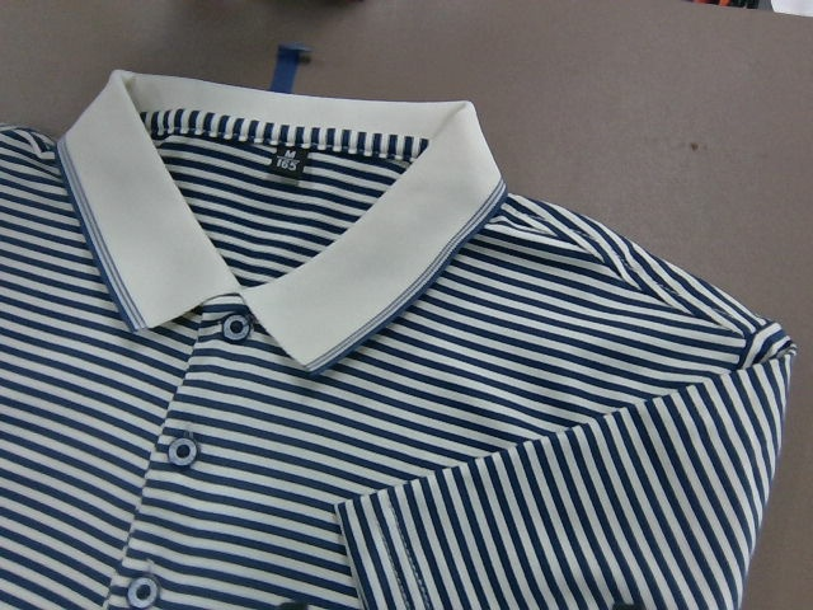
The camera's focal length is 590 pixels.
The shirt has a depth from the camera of 22 centimetres.
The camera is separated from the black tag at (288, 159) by 25 centimetres.
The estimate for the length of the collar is 16 centimetres.
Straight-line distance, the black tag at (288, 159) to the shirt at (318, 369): 9 centimetres.
